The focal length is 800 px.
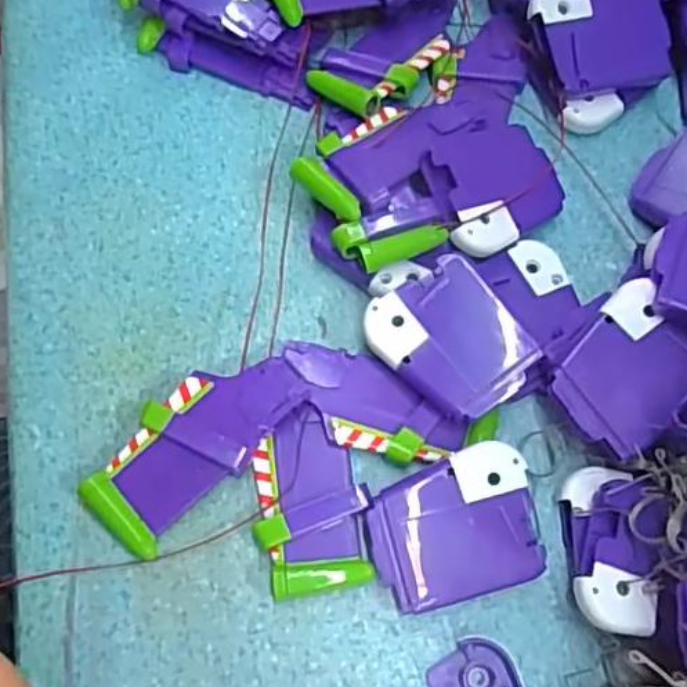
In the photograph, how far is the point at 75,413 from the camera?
32.2 centimetres

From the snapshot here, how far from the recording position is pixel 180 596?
29.7 cm

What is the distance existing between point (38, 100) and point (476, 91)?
8.01 inches

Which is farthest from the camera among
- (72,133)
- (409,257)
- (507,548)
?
(72,133)

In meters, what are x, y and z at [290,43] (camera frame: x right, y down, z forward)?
(-0.024, -0.136, 0.369)

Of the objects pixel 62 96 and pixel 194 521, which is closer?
pixel 194 521

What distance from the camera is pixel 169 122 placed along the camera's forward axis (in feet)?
1.233

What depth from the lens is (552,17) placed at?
1.181 ft

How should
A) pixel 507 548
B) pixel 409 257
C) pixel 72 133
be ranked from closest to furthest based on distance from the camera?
pixel 507 548
pixel 409 257
pixel 72 133

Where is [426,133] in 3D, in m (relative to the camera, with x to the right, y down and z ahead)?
(0.037, -0.092, 0.354)

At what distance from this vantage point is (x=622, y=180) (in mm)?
366

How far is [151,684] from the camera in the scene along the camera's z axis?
0.939 ft

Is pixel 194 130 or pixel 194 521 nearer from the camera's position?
pixel 194 521

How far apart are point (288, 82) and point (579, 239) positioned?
0.153 metres

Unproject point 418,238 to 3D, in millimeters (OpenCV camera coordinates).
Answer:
(31, -43, 327)

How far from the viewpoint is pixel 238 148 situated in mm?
372

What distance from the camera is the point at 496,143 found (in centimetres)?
35.1

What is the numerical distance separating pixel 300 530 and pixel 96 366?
10.8 cm

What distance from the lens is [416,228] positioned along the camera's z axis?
33.1 centimetres

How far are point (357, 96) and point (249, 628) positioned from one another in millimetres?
231

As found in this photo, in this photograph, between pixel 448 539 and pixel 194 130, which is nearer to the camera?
pixel 448 539

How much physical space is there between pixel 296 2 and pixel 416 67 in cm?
6.8

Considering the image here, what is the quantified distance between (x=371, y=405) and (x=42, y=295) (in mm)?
147
